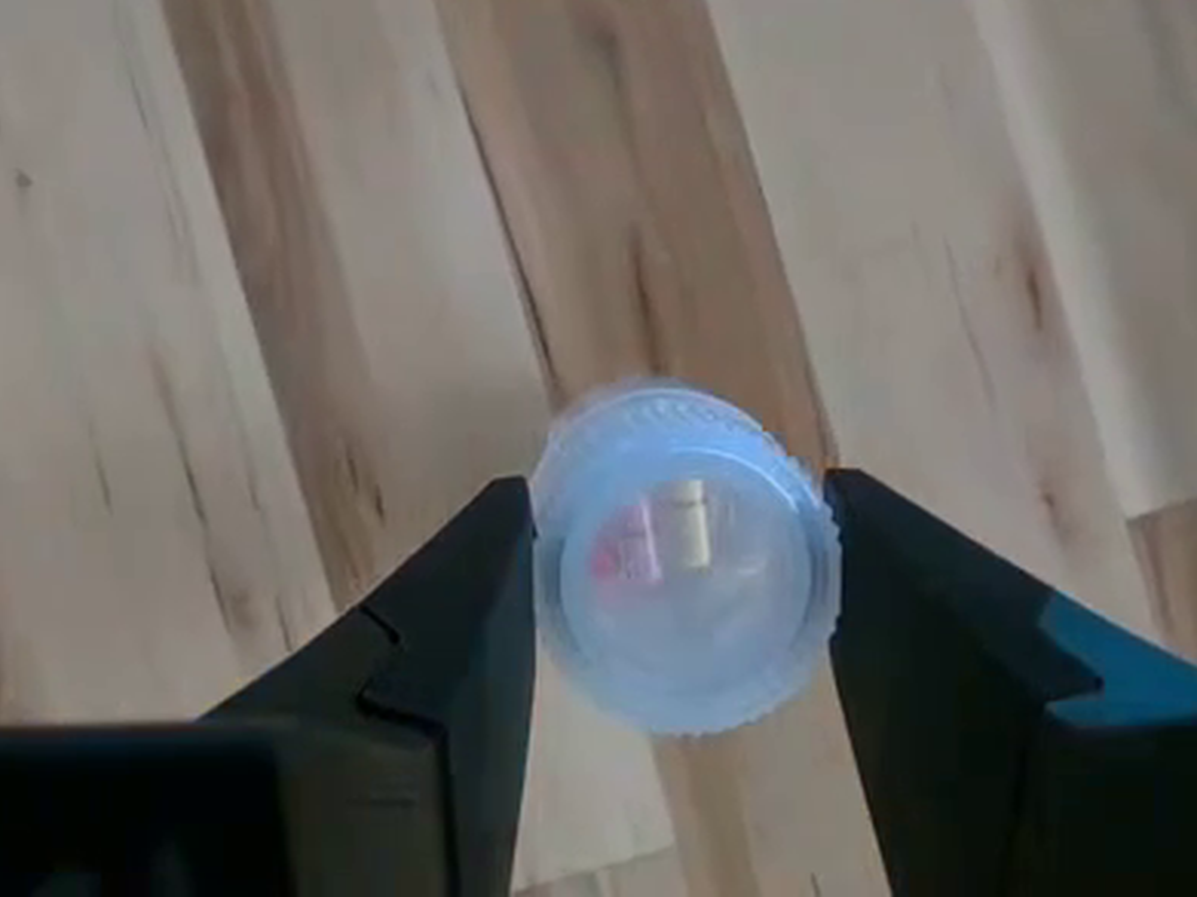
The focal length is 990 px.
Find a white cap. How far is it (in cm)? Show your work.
Position in the image: (684, 564)
Edges: (685, 387), (685, 733)
Size in pixels = 733 − 387 = 346 px
Real size ≈ 3.3 cm
Depth = focal length × real size ÷ size in pixels = 990 × 3.3 ÷ 346 = 9.4 cm
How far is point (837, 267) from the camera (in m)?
0.168
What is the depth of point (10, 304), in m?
0.165
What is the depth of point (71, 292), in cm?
16.5
